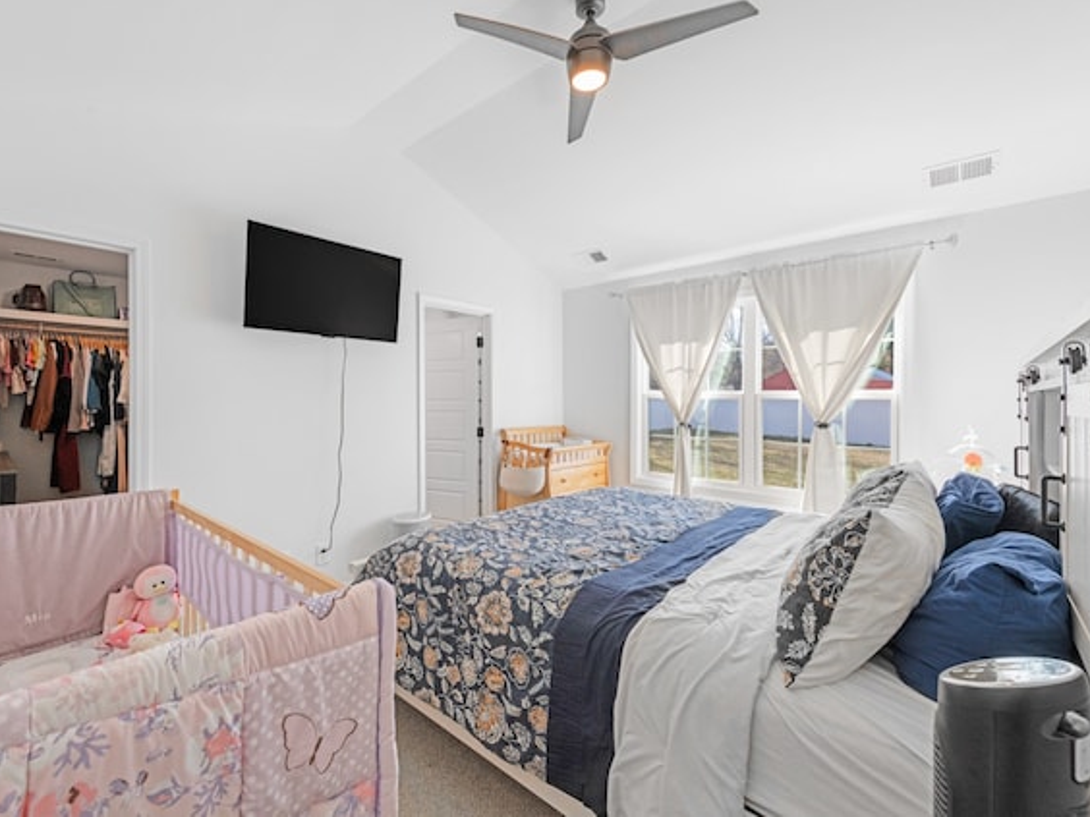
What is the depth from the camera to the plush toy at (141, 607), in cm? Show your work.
Edges: (147, 567), (147, 647)
Actual size parallel to the image plane: about 28.3 cm
Size in the image = 647 - 567 = 80 px
Focal length: about 540 px
Depth = focal length * actual size / size in the image = 540 * 28.3 / 80 = 191.0 cm
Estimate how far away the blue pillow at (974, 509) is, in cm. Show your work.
Edges: (960, 472), (960, 548)
Actual size parallel to the image plane: about 23.5 cm
Size in the image = 548 - 472 = 76 px
Depth = focal length * actual size / size in the image = 540 * 23.5 / 76 = 167.0 cm
